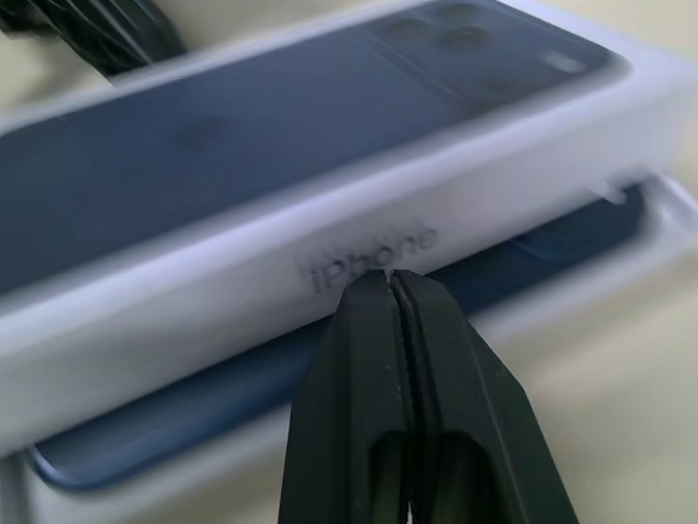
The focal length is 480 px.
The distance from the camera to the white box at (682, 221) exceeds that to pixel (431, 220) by 1.1 in.
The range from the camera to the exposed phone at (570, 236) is 4.5 in.
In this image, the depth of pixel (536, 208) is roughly 4.2 in.
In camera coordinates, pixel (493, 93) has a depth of 4.1 in.
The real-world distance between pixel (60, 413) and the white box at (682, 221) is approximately 5.9 in.
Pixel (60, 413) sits 3.4 in from the camera.
